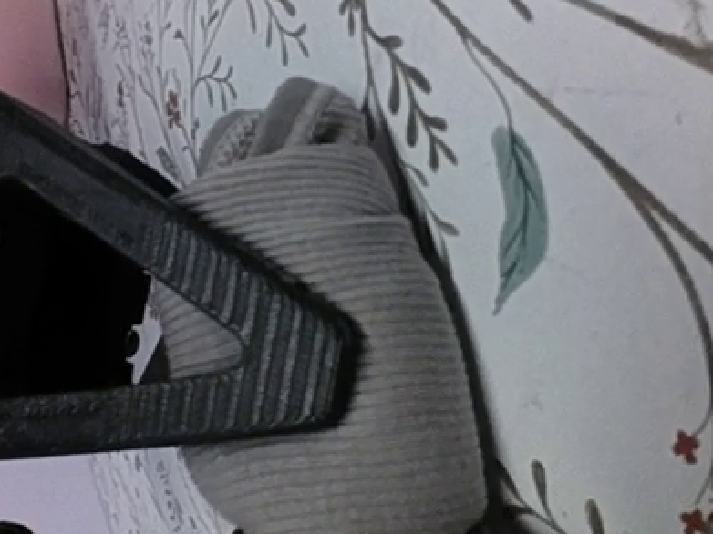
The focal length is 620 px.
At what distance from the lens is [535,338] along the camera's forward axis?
3.54 inches

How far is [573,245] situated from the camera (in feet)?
0.269

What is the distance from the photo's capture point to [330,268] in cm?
9.1

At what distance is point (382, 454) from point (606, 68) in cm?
6.1

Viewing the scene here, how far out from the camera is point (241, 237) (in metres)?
0.093

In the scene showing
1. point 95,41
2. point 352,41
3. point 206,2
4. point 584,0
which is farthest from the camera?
point 95,41

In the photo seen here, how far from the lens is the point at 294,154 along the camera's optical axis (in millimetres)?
94

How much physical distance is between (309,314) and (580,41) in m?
0.053

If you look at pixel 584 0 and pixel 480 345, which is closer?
pixel 584 0

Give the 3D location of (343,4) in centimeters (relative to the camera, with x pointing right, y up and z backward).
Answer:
(-0.3, 5.3, -11.9)

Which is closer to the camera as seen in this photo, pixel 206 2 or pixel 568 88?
pixel 568 88

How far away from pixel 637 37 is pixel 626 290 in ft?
0.107

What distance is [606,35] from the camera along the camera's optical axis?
0.236ft

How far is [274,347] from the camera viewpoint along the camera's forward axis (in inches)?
3.38

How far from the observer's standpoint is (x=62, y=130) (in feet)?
0.304

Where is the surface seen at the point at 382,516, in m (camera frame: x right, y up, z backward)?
(0.003, -0.035, -0.083)

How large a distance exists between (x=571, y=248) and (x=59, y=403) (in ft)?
0.262

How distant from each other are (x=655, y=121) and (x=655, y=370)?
32 millimetres

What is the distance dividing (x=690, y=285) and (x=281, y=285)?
0.055 meters

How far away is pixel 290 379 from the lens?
85mm

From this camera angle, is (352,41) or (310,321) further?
(352,41)

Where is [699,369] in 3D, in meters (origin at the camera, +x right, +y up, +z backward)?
(0.042, -0.013, -0.068)

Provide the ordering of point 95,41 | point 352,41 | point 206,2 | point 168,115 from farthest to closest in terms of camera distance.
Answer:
point 95,41 > point 168,115 > point 206,2 > point 352,41
